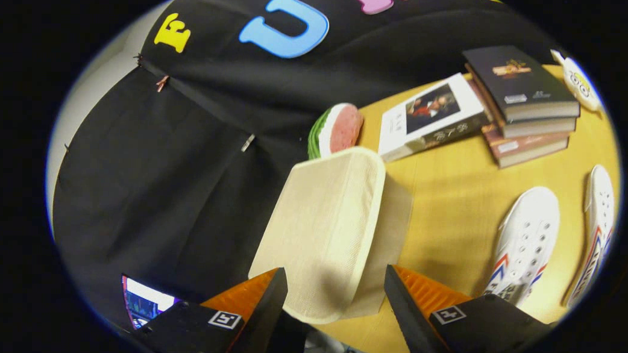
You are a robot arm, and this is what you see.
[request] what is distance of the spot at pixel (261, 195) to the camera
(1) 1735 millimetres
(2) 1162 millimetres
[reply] (2)
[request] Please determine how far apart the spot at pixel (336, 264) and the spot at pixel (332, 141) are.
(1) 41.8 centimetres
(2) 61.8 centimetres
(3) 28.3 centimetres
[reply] (1)
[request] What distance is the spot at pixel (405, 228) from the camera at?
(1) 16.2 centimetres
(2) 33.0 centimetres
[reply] (2)
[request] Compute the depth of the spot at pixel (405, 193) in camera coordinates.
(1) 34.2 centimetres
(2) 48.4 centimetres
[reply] (1)
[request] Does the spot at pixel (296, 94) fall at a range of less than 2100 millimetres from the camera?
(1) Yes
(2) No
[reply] (1)
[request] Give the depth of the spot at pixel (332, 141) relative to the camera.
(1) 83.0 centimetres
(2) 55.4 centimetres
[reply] (2)
